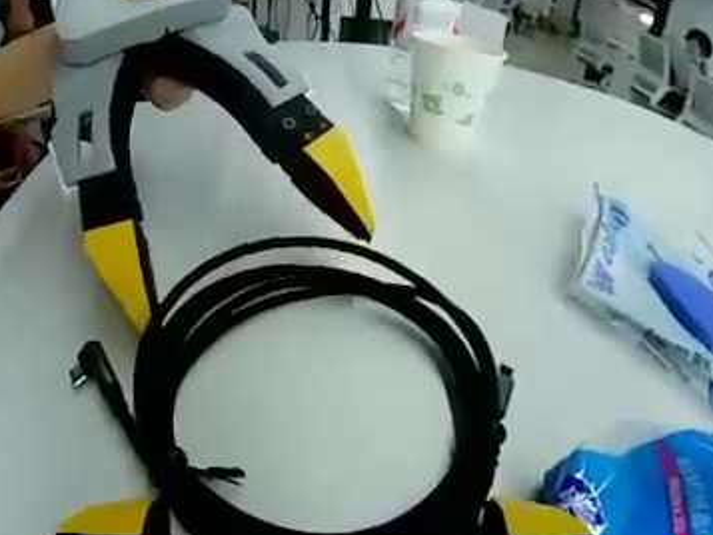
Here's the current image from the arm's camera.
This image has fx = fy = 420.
distance from camera to the point at (514, 14) ... 4461 mm
the point at (542, 166) distance from lens ... 328 mm
depth of the point at (32, 366) ... 140 mm
